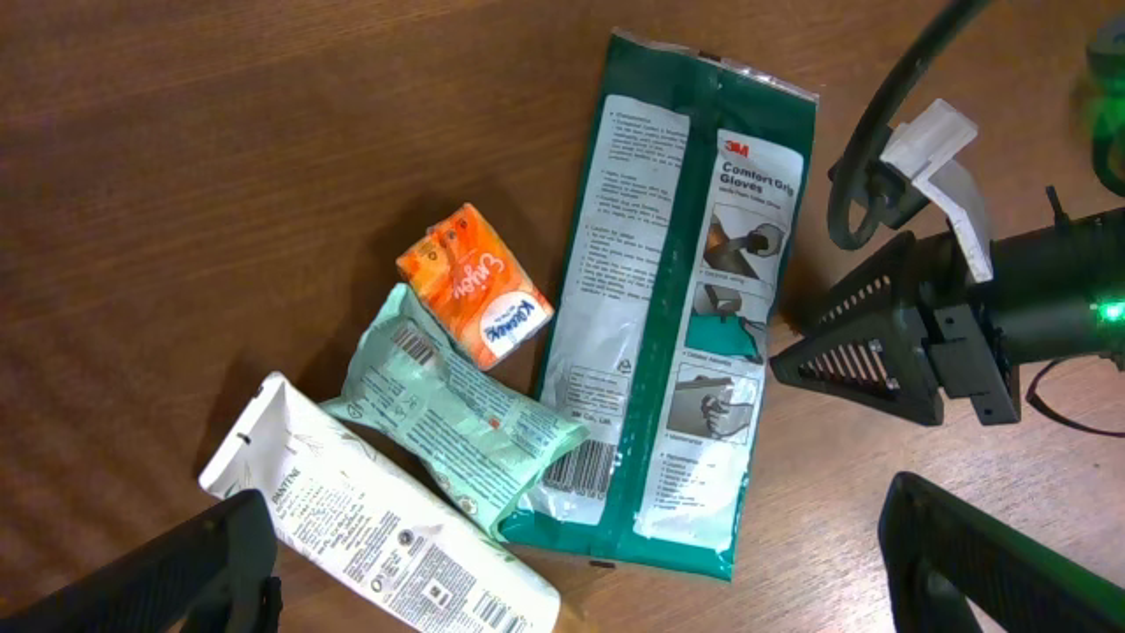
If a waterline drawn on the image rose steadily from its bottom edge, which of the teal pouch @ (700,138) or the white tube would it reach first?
the white tube
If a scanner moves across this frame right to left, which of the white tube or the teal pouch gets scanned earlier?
the teal pouch
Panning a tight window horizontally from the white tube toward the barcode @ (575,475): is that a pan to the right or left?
right
